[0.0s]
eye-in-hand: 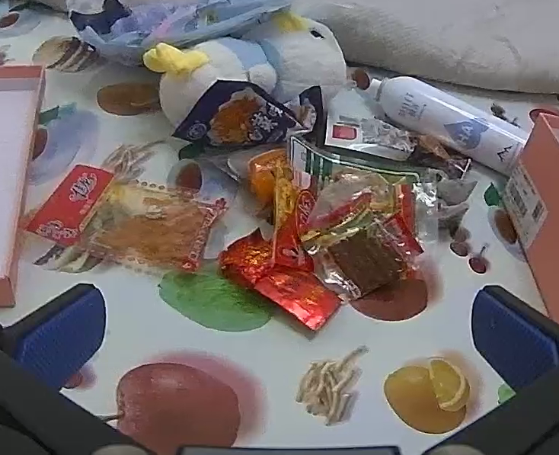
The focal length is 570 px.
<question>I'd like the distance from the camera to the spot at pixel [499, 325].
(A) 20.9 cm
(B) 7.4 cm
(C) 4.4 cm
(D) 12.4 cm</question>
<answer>(D)</answer>
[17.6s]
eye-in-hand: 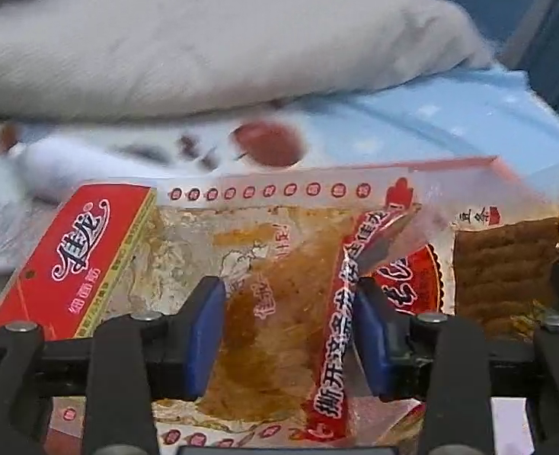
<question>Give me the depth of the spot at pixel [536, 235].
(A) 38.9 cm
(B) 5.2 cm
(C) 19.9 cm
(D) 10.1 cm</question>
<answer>(C)</answer>
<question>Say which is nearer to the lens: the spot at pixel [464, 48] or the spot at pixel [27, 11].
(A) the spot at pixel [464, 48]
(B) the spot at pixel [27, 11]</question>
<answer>(B)</answer>
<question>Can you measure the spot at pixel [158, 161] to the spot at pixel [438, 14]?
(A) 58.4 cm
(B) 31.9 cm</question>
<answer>(A)</answer>
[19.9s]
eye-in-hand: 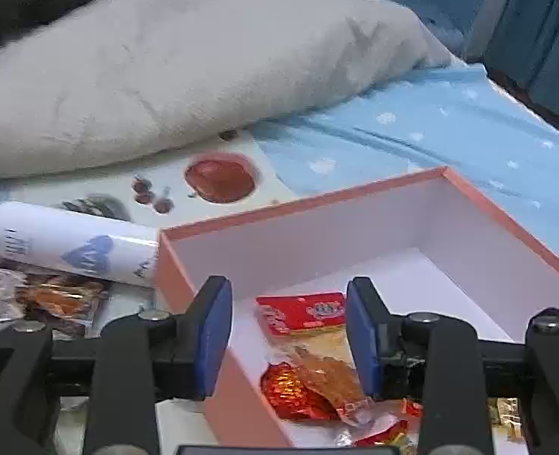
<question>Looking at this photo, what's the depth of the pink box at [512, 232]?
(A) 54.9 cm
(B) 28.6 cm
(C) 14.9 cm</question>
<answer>(A)</answer>
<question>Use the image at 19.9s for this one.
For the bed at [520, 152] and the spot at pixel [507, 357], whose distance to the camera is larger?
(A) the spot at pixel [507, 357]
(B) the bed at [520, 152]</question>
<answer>(B)</answer>
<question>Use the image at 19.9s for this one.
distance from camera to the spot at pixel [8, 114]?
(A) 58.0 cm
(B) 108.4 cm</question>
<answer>(A)</answer>
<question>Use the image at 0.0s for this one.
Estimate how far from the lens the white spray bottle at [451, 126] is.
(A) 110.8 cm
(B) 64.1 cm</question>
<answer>(B)</answer>
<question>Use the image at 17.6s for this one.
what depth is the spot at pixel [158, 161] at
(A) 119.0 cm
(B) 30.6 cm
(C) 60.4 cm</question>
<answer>(C)</answer>
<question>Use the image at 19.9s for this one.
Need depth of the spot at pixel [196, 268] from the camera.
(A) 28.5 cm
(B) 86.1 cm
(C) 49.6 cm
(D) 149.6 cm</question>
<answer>(C)</answer>
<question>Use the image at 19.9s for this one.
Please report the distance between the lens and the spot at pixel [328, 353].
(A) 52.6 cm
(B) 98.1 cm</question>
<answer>(A)</answer>
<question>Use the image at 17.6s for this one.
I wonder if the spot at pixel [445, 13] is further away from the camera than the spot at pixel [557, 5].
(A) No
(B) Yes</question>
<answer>(A)</answer>
